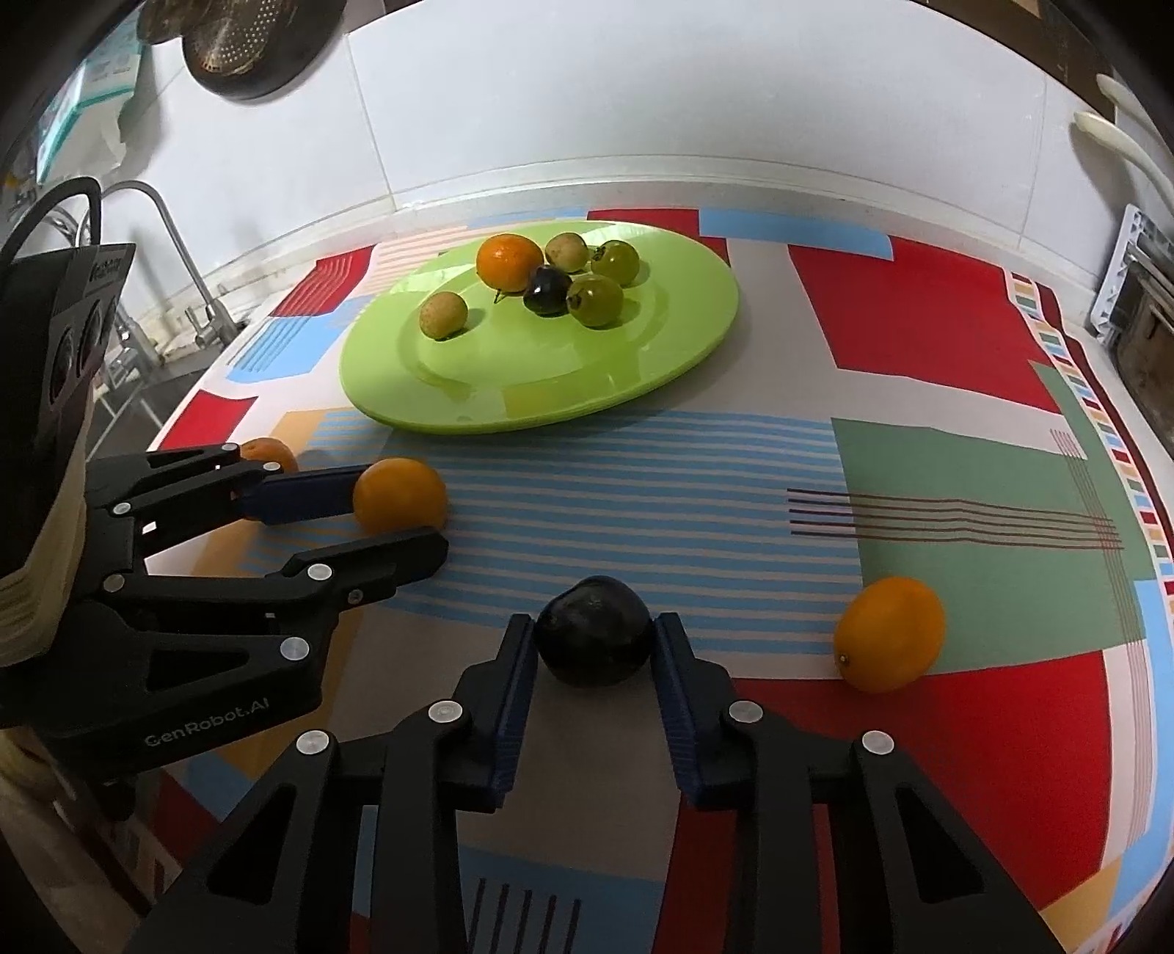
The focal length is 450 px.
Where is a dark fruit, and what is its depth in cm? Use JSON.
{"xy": [593, 634], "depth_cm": 10.4}
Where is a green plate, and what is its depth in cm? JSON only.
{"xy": [515, 369], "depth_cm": 20.4}
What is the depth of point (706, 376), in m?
0.192
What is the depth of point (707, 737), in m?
0.070
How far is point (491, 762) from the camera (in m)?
0.067
